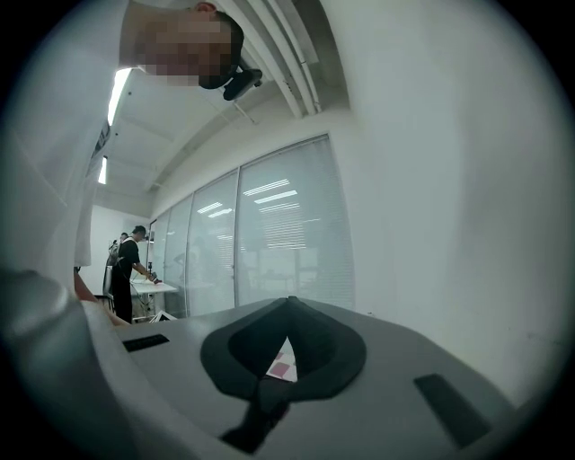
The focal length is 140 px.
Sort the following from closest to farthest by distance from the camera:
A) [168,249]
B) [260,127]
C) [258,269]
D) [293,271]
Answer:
[293,271] → [258,269] → [260,127] → [168,249]

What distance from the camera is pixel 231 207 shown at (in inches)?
59.40

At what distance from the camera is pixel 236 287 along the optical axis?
1.280 metres

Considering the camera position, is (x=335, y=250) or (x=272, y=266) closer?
(x=335, y=250)

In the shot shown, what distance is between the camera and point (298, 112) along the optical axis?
125.6 cm

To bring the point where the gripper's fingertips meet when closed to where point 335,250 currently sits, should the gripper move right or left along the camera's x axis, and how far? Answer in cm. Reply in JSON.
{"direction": "right", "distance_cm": 35.7}

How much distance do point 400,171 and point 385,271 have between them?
0.625 meters

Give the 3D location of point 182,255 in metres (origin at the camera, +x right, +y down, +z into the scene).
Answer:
(-1.684, 0.407, 1.833)

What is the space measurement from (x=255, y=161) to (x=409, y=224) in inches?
61.59

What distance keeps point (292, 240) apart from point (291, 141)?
1.038m

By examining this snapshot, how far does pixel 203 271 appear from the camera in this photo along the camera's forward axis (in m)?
1.558

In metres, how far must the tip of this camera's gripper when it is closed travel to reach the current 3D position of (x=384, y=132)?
0.913

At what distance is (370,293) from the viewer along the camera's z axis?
0.780 meters

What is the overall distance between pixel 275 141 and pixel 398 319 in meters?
1.930

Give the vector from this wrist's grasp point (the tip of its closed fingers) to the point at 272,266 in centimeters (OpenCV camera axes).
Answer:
(-12.8, 26.3, 104.8)

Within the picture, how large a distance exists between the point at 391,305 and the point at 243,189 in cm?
171.6

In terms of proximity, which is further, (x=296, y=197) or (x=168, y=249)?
(x=168, y=249)

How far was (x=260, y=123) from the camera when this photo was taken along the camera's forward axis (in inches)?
62.16

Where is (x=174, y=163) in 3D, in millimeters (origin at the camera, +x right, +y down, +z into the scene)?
(-2614, -1529, 2402)

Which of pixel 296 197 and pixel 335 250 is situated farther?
pixel 296 197

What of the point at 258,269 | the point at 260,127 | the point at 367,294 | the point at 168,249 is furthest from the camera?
the point at 168,249

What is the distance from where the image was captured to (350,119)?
1059mm

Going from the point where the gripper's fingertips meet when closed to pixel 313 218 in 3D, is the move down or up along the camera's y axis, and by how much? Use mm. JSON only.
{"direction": "up", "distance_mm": 145}

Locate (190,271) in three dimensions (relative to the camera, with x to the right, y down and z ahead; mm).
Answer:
(-1442, 612, 1694)

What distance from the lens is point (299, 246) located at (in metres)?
1.088

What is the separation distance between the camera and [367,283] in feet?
2.630

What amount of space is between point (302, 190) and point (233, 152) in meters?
1.270
